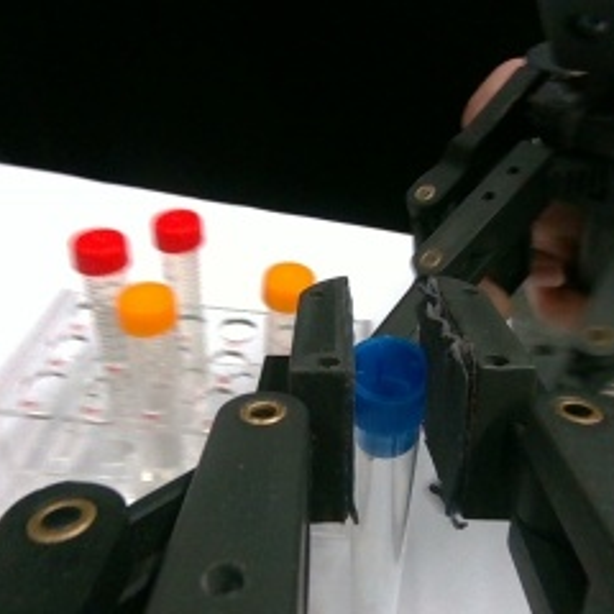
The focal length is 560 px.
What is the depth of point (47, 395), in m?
0.225
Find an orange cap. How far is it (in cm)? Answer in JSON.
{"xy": [144, 300], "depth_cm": 19.7}
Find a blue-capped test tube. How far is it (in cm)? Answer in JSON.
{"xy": [390, 356], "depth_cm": 9.2}
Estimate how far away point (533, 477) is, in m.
0.071
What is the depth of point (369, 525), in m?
0.105
